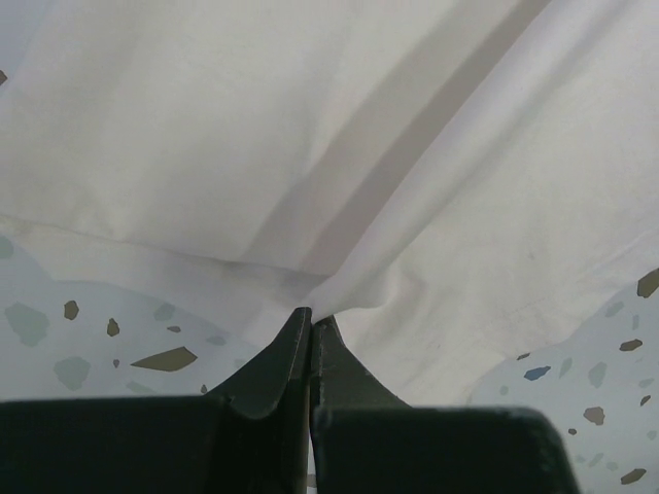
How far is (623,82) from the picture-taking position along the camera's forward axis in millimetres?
166

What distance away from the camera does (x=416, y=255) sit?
0.196m

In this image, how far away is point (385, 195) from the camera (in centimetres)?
18.2

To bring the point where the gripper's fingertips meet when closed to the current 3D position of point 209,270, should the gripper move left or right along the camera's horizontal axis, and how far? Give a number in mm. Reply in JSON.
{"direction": "left", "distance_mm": 51}

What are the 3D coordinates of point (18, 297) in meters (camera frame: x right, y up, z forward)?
(-0.148, -0.022, 0.184)

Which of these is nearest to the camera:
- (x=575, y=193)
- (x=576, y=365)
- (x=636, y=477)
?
(x=575, y=193)

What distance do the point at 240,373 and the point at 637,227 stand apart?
20.7 centimetres

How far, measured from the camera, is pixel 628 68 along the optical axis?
0.535ft

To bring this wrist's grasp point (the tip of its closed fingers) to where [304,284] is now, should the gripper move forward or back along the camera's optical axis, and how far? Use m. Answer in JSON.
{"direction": "forward", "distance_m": 0.047}

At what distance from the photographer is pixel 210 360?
0.686 feet

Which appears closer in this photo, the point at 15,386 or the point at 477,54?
the point at 477,54

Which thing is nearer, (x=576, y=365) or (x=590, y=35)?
(x=590, y=35)

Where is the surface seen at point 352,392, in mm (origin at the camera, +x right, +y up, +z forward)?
(3, -27, 76)

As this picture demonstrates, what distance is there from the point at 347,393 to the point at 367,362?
0.477ft

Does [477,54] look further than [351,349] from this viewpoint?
No

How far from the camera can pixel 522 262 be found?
0.199 metres

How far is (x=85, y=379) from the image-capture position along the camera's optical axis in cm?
20.6

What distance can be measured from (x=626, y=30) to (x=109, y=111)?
20.5 centimetres

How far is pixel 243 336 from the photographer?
0.205 m

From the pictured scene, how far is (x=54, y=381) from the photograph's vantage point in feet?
0.672

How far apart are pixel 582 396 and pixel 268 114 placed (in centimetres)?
25.0

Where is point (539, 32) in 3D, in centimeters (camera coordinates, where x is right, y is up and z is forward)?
(7.9, 8.4, 15.4)

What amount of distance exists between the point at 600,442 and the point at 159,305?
0.294 metres

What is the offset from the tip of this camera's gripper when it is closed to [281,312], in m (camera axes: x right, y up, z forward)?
(-0.019, -0.007, 0.053)

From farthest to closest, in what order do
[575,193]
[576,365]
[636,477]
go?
[636,477], [576,365], [575,193]

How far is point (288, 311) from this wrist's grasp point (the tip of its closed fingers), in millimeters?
56

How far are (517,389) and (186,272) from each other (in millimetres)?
201
